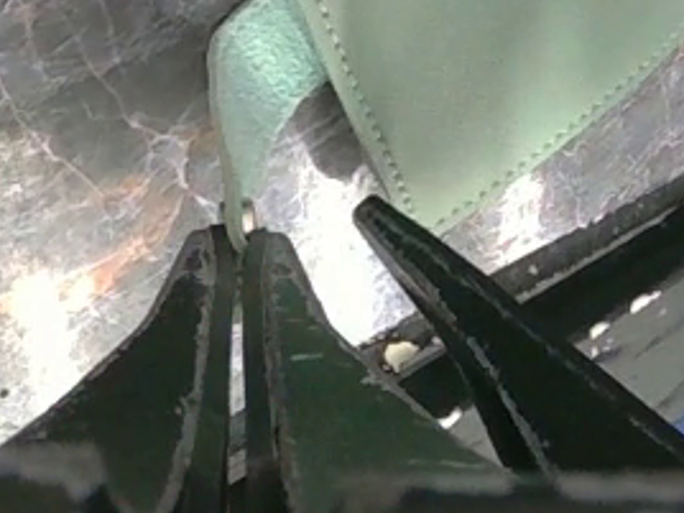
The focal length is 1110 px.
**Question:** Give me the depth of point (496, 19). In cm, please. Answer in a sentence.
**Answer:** In this image, the depth of point (496, 19) is roughly 18 cm.

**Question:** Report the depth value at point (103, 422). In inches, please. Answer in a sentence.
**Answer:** In camera coordinates, point (103, 422) has a depth of 3 in.

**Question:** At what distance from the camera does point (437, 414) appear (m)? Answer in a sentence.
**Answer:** Point (437, 414) lies at roughly 0.26 m from the camera.

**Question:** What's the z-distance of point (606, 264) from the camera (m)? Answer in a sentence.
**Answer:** Point (606, 264) has a depth from the camera of 0.28 m.

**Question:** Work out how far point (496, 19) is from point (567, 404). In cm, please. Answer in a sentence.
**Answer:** The direct distance between point (496, 19) and point (567, 404) works out to 7 cm.

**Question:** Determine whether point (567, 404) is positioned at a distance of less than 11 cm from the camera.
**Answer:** no

